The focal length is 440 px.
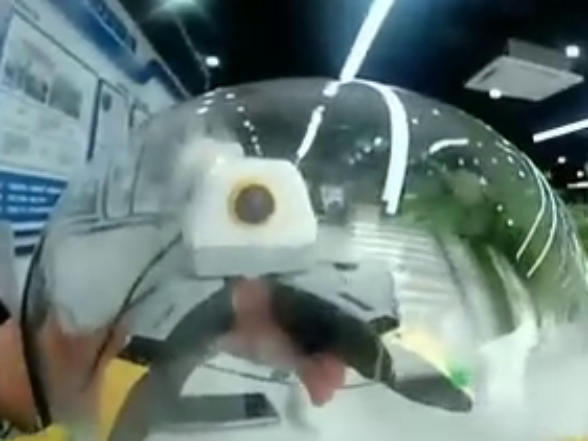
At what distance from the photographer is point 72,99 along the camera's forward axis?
8.279ft

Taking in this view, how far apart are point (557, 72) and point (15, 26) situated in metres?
4.143

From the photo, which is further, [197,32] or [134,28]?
[197,32]

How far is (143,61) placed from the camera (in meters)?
3.803

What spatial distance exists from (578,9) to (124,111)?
12.352 feet

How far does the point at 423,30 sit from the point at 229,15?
1758mm

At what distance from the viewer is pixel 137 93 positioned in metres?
3.753

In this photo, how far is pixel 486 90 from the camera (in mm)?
4320

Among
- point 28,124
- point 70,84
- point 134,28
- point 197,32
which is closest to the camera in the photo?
point 28,124

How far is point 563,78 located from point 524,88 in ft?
1.681

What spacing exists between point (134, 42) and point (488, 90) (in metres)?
3.566

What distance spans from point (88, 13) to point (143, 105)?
4.859ft

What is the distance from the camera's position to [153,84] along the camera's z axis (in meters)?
4.247

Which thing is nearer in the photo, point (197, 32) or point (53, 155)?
point (53, 155)

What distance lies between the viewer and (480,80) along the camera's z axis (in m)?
4.100

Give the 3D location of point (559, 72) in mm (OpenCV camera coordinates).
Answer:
(2406, -1383, 3362)

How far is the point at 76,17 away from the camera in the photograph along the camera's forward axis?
7.763ft

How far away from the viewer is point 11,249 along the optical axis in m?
1.412

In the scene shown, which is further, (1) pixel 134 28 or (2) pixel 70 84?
(1) pixel 134 28

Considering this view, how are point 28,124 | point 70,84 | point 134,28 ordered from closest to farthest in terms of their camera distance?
point 28,124, point 70,84, point 134,28

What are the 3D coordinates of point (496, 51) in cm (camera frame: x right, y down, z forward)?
(185.8, -158.8, 358.5)

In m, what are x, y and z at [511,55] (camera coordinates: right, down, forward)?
(1.898, -1.477, 3.379)

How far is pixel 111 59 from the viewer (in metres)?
3.072
